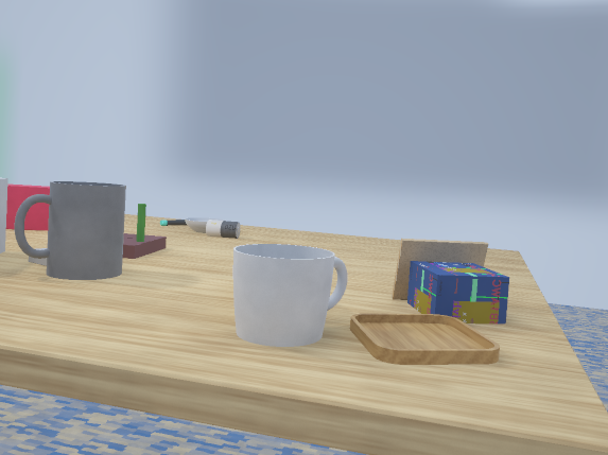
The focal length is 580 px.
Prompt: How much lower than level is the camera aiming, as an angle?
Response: 6°

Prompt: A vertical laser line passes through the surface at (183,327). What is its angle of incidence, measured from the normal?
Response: 0°

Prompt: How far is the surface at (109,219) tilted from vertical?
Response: 0°

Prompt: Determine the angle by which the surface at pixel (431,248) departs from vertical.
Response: 16°

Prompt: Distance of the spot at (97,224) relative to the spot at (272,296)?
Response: 31 cm

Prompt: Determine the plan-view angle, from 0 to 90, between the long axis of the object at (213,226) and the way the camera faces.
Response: 80°

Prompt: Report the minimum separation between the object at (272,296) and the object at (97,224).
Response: 24 cm

